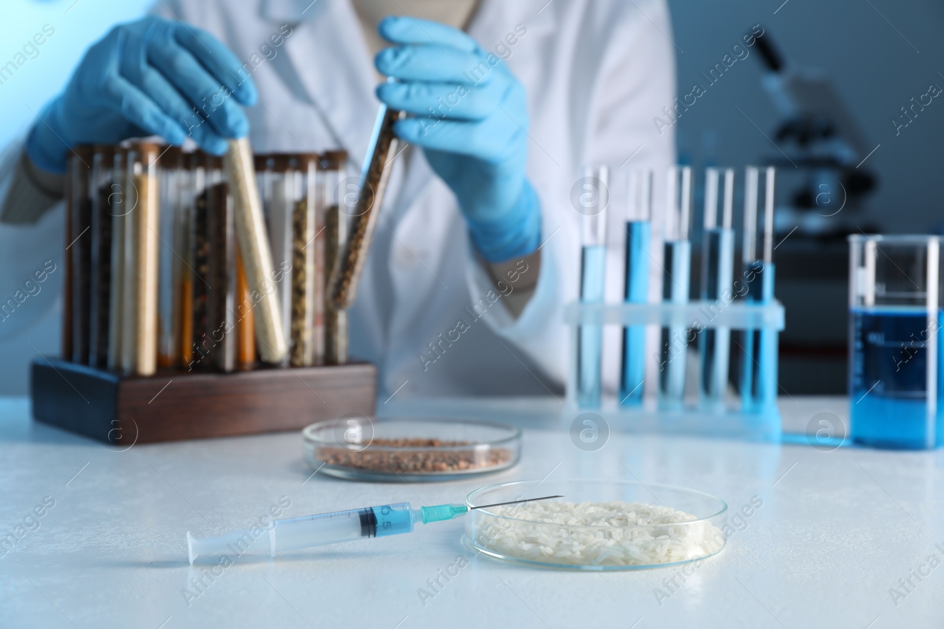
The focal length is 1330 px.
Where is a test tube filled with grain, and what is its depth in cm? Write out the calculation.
Pixel: (141, 260)
Edges: (139, 374), (143, 141)
Size in the image = √((143 - 139)² + (374 - 141)²) = 233 px
Physical size ≈ 12.1 cm
Distance = focal length × physical size / size in the image = 1330 × 12.1 / 233 = 69.1 cm
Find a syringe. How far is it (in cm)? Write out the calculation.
Pixel: (331, 527)
Edges: (187, 550), (561, 496)
Size in the image = √((561 - 187)² + (550 - 496)²) = 378 px
Physical size ≈ 14.9 cm
Distance = focal length × physical size / size in the image = 1330 × 14.9 / 378 = 52.4 cm
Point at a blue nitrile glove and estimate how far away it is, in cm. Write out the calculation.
Pixel: (465, 128)
Edges: (410, 19), (528, 253)
Size in the image = √((528 - 410)² + (253 - 19)²) = 262 px
Physical size ≈ 15.5 cm
Distance = focal length × physical size / size in the image = 1330 × 15.5 / 262 = 78.7 cm
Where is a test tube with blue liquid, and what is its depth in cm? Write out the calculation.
Pixel: (758, 294)
Edges: (758, 168), (758, 411)
Size in the image = 411 - 168 = 243 px
Physical size ≈ 13.8 cm
Distance = focal length × physical size / size in the image = 1330 × 13.8 / 243 = 75.5 cm
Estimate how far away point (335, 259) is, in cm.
74.7
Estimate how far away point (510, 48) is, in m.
1.043
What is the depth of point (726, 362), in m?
0.751
